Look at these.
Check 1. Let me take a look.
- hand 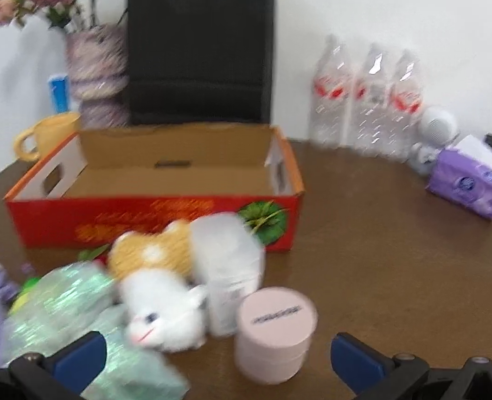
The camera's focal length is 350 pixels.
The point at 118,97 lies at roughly 65.5 centimetres from the camera.
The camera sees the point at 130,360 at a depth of 20.2 centimetres.
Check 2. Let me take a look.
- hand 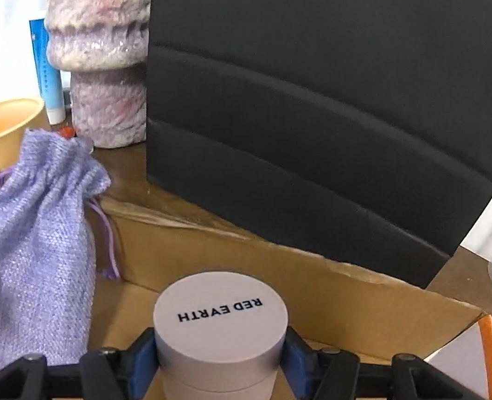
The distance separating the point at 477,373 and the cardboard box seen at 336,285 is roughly 9.8 centimetres.
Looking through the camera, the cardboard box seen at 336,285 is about 17.3 centimetres away.
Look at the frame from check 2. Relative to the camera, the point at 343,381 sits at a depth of 7.4 centimetres.
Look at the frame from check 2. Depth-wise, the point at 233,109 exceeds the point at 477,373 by 9.1 centimetres.
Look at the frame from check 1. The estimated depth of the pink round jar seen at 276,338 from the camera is 21.6 centimetres.
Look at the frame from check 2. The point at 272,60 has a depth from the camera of 19.8 centimetres.
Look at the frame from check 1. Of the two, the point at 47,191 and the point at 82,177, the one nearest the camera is the point at 47,191.
